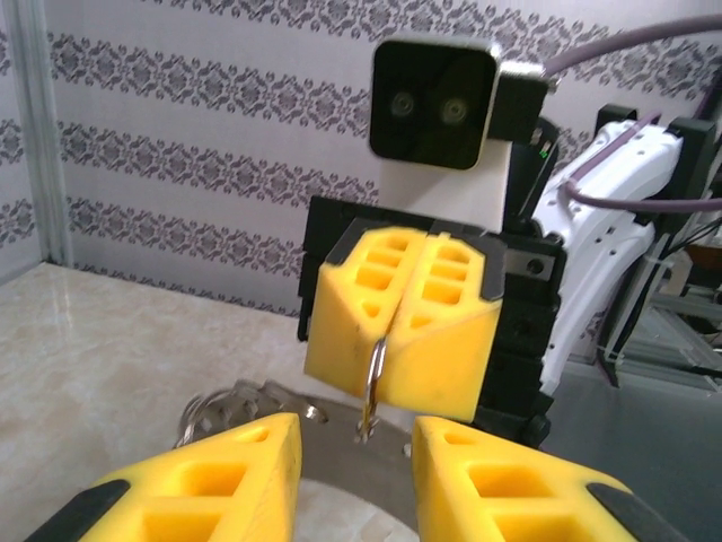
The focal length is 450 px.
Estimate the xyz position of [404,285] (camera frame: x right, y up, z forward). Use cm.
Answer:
(1.4, -0.3, 12.1)

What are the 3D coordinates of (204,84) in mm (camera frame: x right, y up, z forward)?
(-232, 297, 689)

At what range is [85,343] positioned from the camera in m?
0.61

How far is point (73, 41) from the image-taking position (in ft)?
2.26

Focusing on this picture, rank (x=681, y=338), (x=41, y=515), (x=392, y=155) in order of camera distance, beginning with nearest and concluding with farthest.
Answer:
(x=392, y=155), (x=41, y=515), (x=681, y=338)

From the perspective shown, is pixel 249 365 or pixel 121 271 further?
pixel 121 271

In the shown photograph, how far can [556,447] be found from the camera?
576 mm

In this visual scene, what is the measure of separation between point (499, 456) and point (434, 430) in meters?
0.01

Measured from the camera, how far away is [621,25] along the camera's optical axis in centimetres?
58.4

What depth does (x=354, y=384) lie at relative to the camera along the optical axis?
0.10 meters

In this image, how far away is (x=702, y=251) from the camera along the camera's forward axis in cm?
110.3

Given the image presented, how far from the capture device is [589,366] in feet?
2.49

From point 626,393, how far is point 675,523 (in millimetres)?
243

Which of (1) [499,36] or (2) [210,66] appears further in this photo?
(2) [210,66]

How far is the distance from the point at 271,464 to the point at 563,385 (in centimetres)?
74.1

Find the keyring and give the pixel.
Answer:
[373, 379]

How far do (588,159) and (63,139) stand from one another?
2.663 feet

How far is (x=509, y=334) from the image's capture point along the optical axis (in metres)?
0.17
